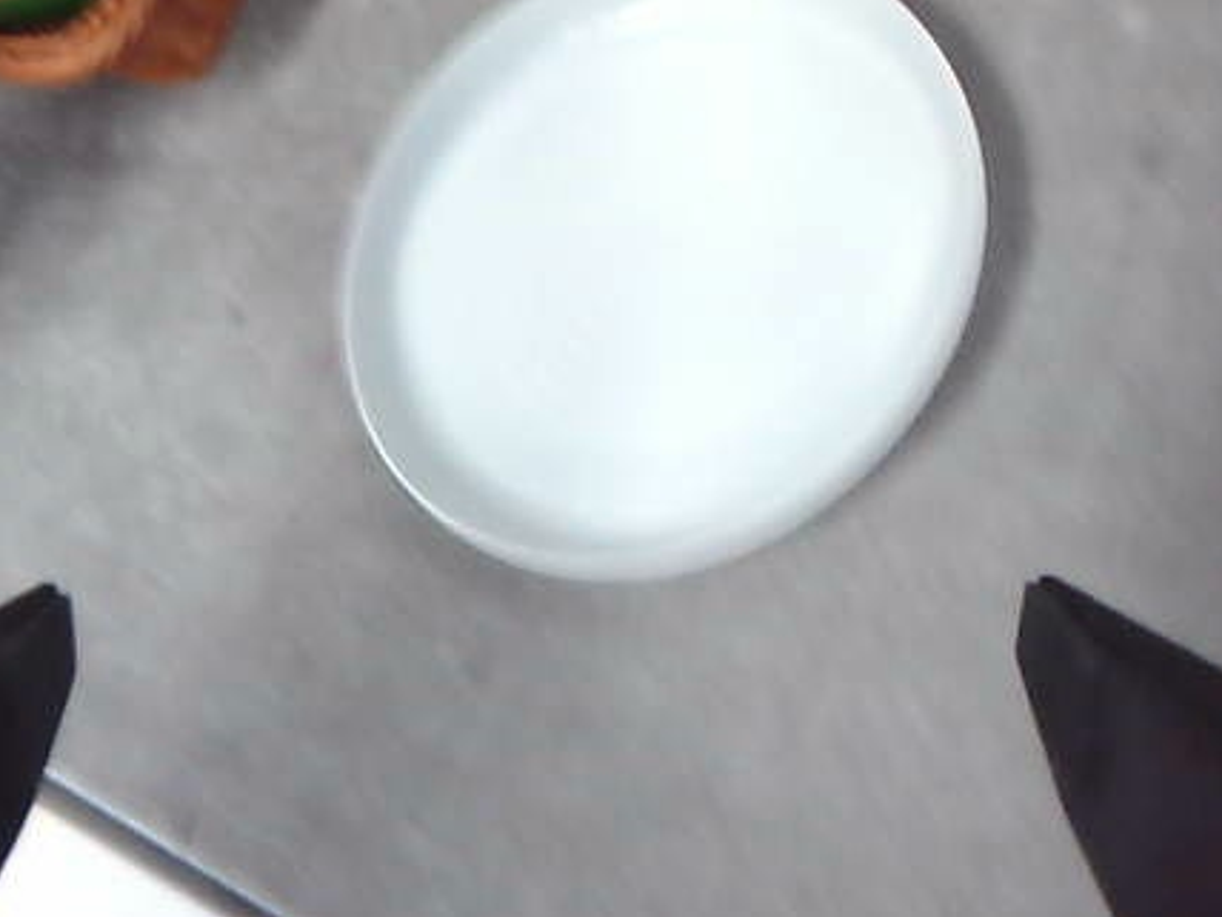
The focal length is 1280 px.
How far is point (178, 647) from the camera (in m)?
0.395
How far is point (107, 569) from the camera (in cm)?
41.9
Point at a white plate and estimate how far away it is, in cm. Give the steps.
Location: (672, 232)
Edge pixels: (421, 497), (906, 13)
Span in pixels = √((906 − 421)² + (497 − 13)²) = 685 px
Real span ≈ 18.3 cm
Distance = focal length × real span / span in pixels = 1280 × 18.3 / 685 = 34.2 cm
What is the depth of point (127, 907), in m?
0.374
